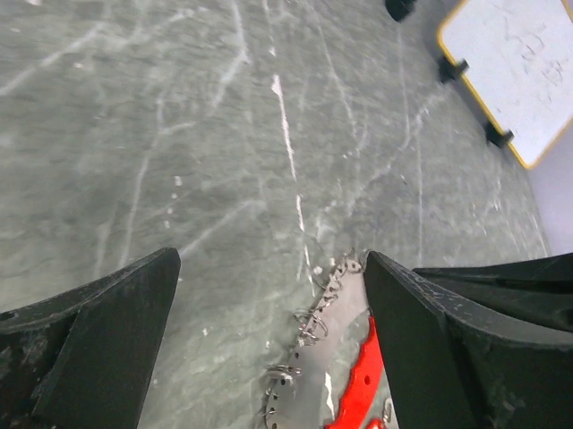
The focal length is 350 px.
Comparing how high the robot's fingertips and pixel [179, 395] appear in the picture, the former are higher.
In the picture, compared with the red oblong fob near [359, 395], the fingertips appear higher.
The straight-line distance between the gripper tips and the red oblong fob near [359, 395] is 17.9 centimeters.
